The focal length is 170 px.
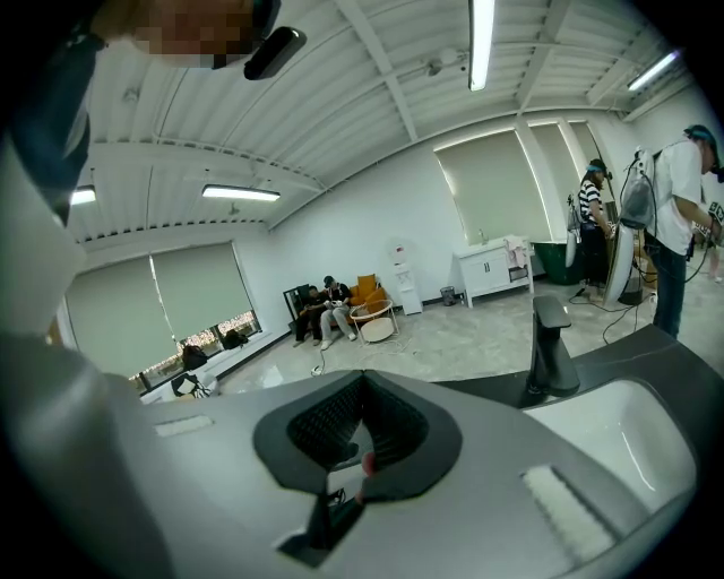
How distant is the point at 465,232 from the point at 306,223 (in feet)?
10.181

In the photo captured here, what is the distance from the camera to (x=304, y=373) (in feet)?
6.474

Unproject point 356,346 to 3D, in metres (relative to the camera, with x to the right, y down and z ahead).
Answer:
(-0.103, 0.833, 2.291)

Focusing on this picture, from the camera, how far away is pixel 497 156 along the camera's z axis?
1.868 m

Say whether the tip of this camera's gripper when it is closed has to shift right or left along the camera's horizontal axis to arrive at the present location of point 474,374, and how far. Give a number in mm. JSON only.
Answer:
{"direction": "right", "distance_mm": 883}

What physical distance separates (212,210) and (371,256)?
120.04 inches

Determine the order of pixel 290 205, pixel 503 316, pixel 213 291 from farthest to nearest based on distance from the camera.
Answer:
pixel 290 205
pixel 213 291
pixel 503 316

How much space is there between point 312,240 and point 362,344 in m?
2.425

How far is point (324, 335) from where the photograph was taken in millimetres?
2666

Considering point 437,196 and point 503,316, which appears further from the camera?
point 437,196

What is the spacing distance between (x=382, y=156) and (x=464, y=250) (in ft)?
6.519

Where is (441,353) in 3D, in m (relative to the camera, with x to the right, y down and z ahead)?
(0.767, 0.663, 1.545)

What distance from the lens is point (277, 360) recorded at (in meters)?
2.594

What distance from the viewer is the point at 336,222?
3.190 meters

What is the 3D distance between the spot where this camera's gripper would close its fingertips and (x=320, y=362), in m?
2.347

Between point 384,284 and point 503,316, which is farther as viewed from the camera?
point 384,284

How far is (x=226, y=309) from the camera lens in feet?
9.694

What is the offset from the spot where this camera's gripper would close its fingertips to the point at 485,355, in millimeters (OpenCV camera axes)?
(1077, 556, 1153)

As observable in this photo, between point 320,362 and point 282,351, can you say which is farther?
point 282,351

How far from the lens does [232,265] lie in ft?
10.466

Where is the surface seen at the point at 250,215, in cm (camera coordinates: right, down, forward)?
(-247.7, -155.3, 316.1)

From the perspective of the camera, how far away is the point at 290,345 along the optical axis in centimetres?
312.6

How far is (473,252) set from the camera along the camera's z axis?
1.984m

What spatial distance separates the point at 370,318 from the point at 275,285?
2625 mm

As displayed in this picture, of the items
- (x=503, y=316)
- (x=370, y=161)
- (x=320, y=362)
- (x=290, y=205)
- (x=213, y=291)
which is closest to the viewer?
(x=503, y=316)

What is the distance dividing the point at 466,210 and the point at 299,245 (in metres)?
3.391

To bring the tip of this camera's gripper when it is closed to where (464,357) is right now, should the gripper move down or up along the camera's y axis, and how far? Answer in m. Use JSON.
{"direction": "down", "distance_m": 0.594}
